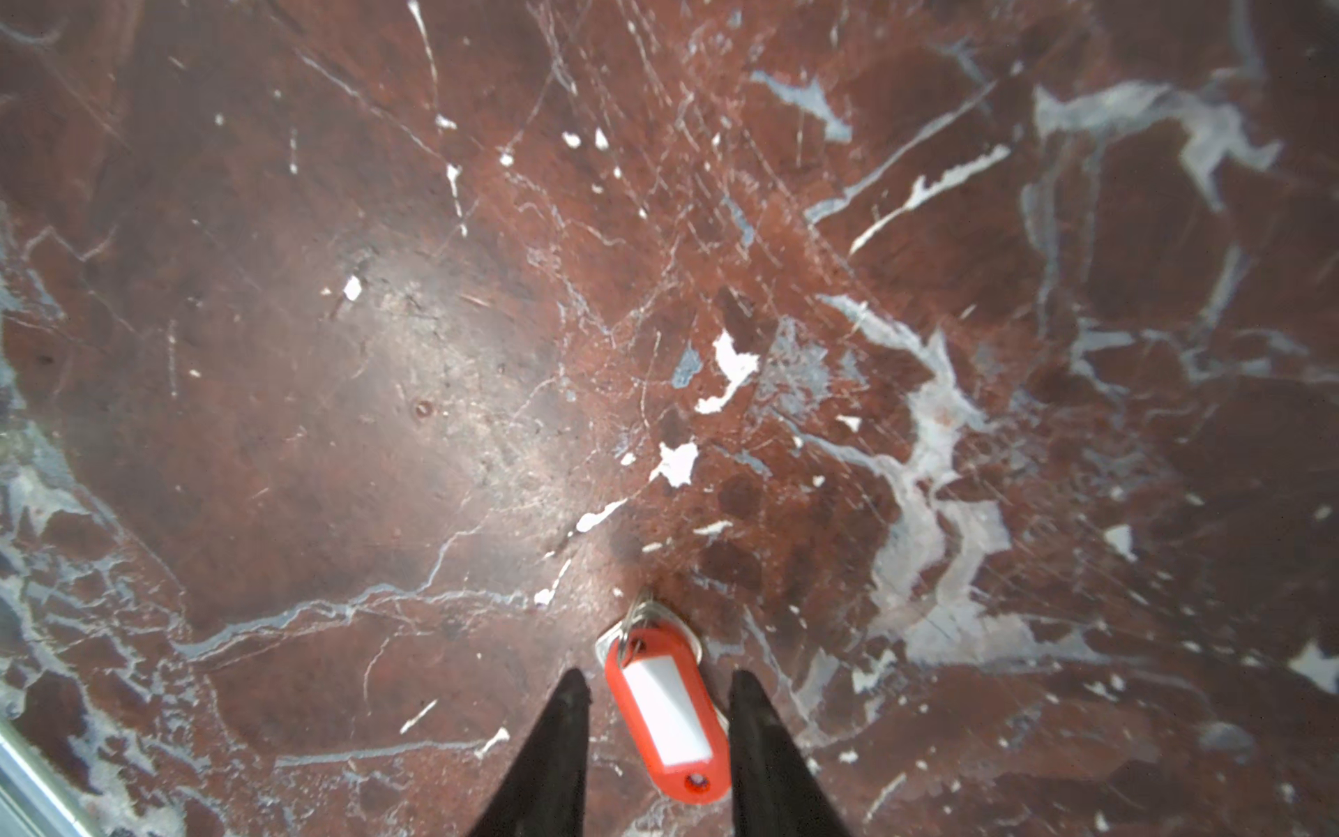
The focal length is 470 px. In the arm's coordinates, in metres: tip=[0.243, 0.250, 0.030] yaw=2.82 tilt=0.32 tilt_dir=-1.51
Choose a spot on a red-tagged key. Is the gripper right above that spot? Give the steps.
Red-tagged key: at (671, 714)
Where the gripper would land: (655, 640)
Error right in the picture ≈ 0.003 m
Error up in the picture ≈ -0.017 m
Picture right, in the arm's axes = (cos(yaw), sin(yaw)) = (cos(2.82), sin(2.82)) = (-0.949, 0.316)
Picture up, in the arm's axes = (-sin(yaw), cos(yaw)) = (-0.316, -0.949)
Move = error right × picture right + error up × picture up = 0.003 × (-0.949, 0.316) + (-0.017) × (-0.316, -0.949) = (0.003, 0.017) m
New position = tip + move = (0.243, 0.250) + (0.003, 0.017) = (0.246, 0.267) m
Length of the move = √(0.003² + 0.017²) = 0.017 m
Lined up (within 0.02 m)? 0.017 < 0.02, so yes
